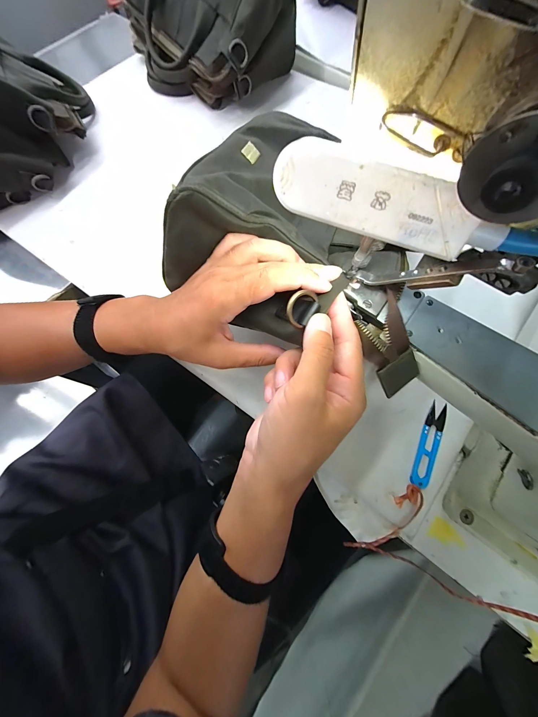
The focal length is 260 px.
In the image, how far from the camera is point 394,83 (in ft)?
0.277

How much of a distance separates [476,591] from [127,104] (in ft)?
2.903

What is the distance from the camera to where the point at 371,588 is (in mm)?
543

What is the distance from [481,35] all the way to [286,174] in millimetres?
58

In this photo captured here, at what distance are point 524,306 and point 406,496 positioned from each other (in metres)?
0.315

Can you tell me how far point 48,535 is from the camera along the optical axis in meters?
0.317

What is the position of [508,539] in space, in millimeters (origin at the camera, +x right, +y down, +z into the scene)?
(263, 199, 290)

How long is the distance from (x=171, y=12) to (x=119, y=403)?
661 millimetres

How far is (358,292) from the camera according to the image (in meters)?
0.214

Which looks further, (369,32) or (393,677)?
(393,677)

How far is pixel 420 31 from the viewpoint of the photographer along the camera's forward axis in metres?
0.070

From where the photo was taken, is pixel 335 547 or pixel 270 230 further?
pixel 335 547

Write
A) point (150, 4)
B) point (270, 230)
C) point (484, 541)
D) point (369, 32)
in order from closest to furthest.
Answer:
1. point (369, 32)
2. point (270, 230)
3. point (484, 541)
4. point (150, 4)

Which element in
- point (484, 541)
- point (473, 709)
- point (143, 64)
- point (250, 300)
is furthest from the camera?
point (143, 64)

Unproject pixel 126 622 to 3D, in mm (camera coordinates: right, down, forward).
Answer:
(-175, 325, 325)

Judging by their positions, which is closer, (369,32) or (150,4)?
(369,32)

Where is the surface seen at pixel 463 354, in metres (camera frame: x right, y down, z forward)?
(0.148, -0.003, 0.200)

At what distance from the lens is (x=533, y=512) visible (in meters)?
0.219

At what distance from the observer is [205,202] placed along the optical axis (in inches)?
8.10

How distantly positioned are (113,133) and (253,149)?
36.6cm

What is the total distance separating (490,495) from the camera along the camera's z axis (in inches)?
10.47

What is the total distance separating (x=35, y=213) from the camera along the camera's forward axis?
0.407m

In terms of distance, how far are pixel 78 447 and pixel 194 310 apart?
0.366 meters
